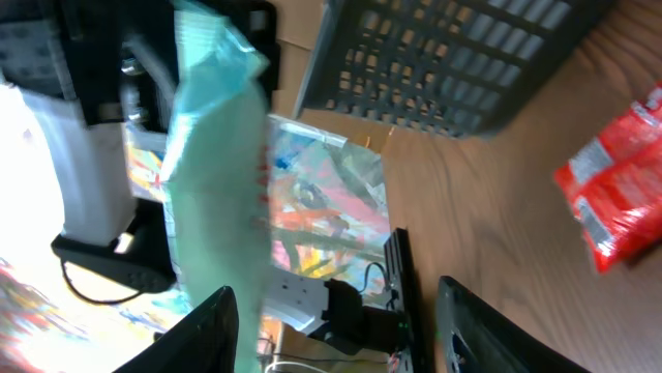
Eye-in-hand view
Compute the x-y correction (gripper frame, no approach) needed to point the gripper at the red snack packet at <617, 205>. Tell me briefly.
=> It's 0.218 m right and 0.047 m down.
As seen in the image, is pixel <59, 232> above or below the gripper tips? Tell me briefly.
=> Pixel <59, 232> appears above the gripper tips in the image.
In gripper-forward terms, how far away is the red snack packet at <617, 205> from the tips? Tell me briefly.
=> 0.152 m more.
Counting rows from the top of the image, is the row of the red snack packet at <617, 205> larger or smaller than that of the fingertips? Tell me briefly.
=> The row number is smaller for the red snack packet at <617, 205>.
